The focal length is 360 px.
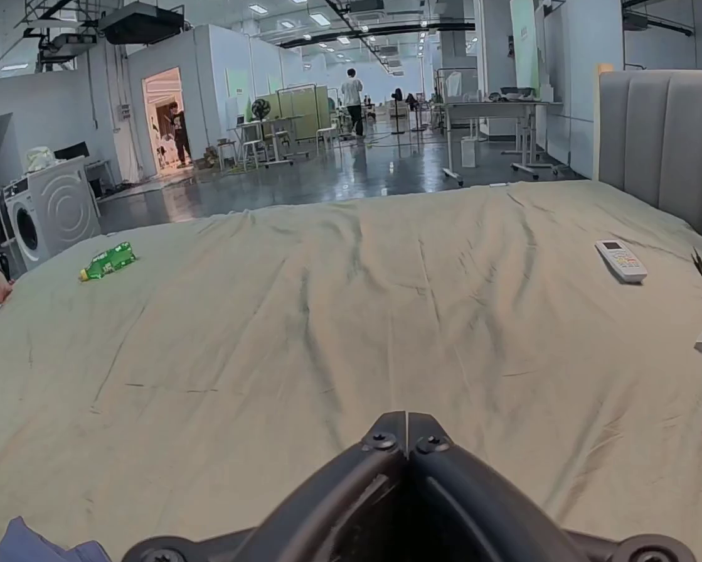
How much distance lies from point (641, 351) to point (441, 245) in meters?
0.40

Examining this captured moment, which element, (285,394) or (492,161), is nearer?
(285,394)

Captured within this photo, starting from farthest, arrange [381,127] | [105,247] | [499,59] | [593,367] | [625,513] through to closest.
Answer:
[381,127] → [499,59] → [105,247] → [593,367] → [625,513]

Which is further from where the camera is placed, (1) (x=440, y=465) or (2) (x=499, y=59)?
(2) (x=499, y=59)

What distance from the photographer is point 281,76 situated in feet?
21.59

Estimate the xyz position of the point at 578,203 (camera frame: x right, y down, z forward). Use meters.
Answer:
(0.561, -0.193, 0.749)

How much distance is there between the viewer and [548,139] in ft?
11.46

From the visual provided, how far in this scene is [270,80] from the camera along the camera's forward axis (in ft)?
21.78

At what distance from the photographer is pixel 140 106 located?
6.27 meters

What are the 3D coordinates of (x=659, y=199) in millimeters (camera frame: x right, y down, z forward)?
(725, -191, 611)

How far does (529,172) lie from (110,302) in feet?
11.37

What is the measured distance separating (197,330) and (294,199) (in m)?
3.09

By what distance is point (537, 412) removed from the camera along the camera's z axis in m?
0.28

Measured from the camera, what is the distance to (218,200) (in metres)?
4.03

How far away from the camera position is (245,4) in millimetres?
5910

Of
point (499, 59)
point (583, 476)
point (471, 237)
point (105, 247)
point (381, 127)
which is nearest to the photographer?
point (583, 476)

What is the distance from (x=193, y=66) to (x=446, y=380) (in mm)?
7868

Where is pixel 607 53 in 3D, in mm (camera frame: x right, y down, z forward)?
(1862, -1731, 1816)

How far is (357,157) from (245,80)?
374.0 cm

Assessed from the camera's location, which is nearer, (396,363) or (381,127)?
(396,363)

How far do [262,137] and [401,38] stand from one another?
133.91 inches

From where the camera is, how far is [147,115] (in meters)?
6.34

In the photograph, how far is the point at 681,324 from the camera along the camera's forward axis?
31.6cm
